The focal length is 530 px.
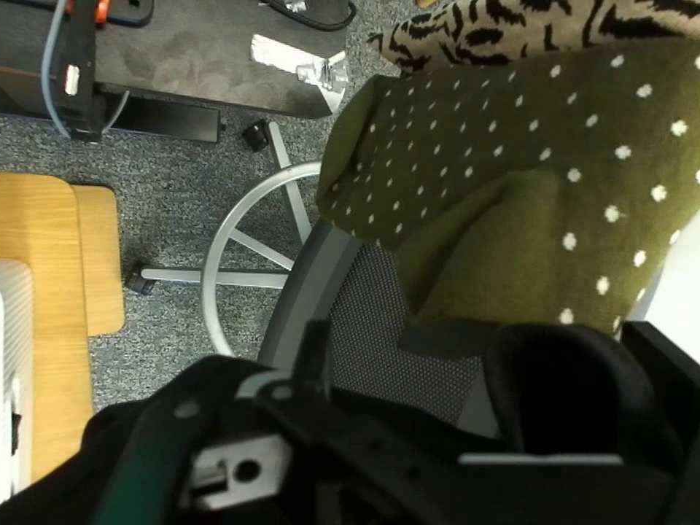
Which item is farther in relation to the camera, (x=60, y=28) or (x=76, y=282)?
(x=76, y=282)

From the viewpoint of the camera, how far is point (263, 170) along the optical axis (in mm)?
1253

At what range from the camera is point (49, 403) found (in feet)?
1.77

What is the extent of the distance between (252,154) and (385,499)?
121.5cm

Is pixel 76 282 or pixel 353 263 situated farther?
pixel 76 282

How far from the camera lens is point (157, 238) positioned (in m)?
1.19

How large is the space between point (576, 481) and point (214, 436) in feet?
0.22

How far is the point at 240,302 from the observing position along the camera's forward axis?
1267 millimetres

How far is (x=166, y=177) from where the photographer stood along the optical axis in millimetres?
1186

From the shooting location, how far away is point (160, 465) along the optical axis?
9.2 centimetres

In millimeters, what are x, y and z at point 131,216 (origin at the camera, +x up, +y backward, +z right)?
(99, -1172, -466)

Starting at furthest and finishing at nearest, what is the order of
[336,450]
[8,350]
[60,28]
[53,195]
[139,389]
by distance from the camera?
1. [139,389]
2. [53,195]
3. [8,350]
4. [60,28]
5. [336,450]

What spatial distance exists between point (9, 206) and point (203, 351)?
0.79 m

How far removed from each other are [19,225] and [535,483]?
0.55m

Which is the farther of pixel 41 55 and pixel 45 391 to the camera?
pixel 45 391

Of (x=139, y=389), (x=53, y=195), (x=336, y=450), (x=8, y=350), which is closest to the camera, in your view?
(x=336, y=450)

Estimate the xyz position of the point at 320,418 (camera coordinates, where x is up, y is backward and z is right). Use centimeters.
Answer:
(-3.0, -10.2, -0.6)

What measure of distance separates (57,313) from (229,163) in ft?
2.44

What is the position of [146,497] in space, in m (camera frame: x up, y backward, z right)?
(-0.037, -0.085, -0.032)

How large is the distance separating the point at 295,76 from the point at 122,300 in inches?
33.43

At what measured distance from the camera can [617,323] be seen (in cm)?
16.3

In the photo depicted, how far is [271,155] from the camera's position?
125.7 cm

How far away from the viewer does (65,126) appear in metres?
0.43
